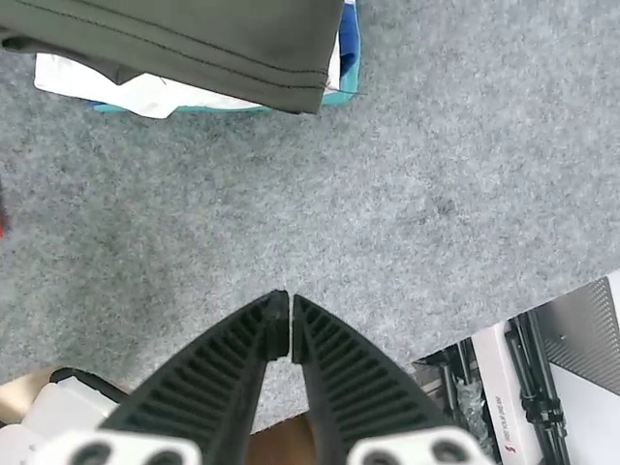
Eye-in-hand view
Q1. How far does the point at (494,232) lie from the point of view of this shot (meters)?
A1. That's 0.325 m.

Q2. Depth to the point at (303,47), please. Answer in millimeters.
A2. I'd estimate 185 mm.

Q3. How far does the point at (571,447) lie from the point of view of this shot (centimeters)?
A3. 112.4 cm, roughly.

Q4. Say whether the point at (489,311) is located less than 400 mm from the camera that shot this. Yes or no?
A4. yes

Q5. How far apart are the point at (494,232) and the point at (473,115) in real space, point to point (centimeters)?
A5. About 8.7 cm, straight-line.

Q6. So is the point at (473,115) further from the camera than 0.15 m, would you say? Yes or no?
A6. yes

